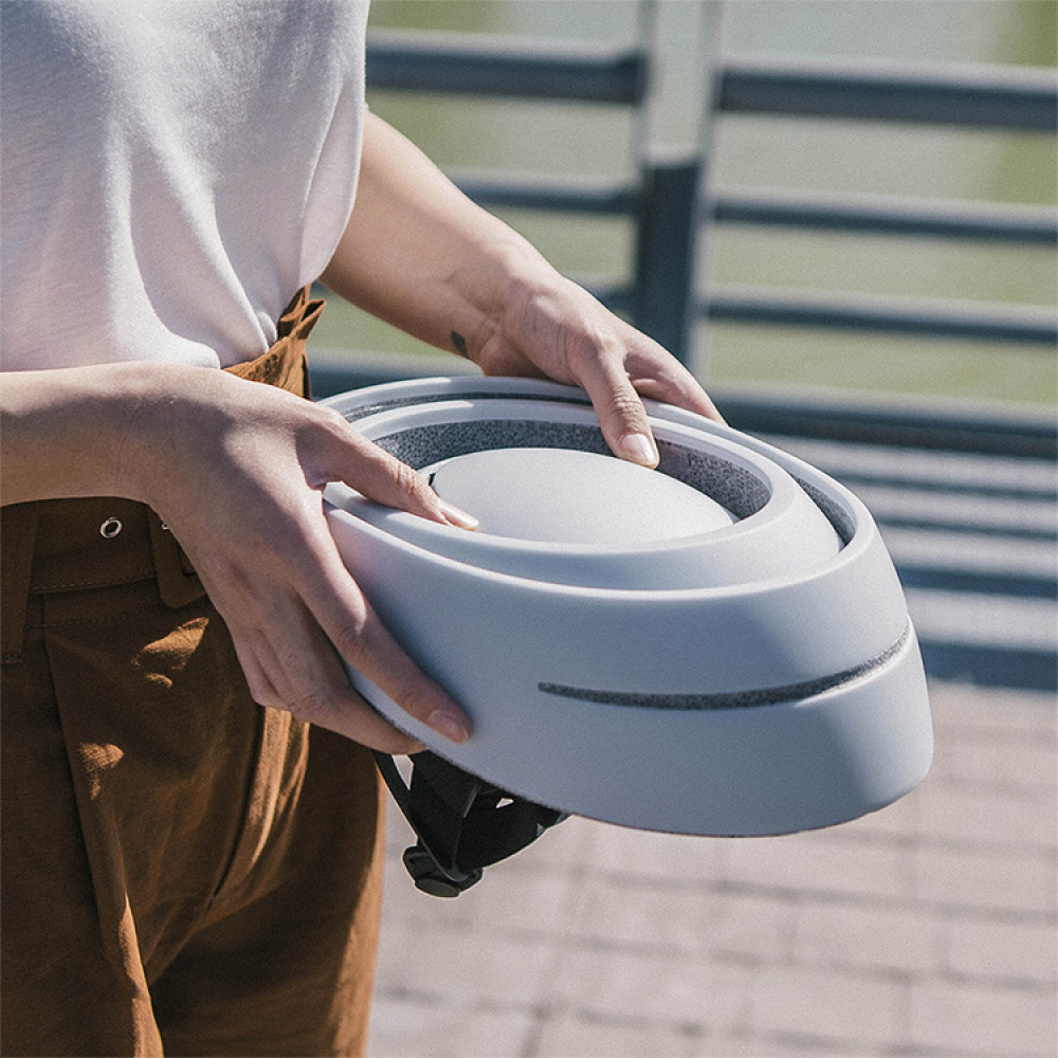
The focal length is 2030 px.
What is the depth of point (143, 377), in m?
0.86
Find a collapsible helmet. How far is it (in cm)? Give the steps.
Pixel: (639, 614)
Endpoints: (326, 402), (927, 758)
Size in pixels = sqrt((927 - 326)**2 + (758 - 402)**2) = 699 px
Physical size ~ 28.2 cm
Distance = focal length * physical size / size in pixels = 2030 * 28.2 / 699 = 81.9 cm
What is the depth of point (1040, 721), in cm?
221.1
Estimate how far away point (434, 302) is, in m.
1.09
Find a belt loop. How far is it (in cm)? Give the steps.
Pixel: (171, 567)
Endpoints: (150, 510), (186, 604)
Size in pixels = sqrt((186 - 150)**2 + (604 - 510)**2) = 101 px
Physical size ~ 4.6 cm
Distance = focal length * physical size / size in pixels = 2030 * 4.6 / 101 = 92.5 cm
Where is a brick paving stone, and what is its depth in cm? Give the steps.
Pixel: (652, 988)
Endpoints: (554, 978), (745, 997)
Size in pixels = sqrt((745 - 554)**2 + (997 - 978)**2) = 192 px
Physical size ~ 16.2 cm
Distance = focal length * physical size / size in pixels = 2030 * 16.2 / 192 = 171.3 cm
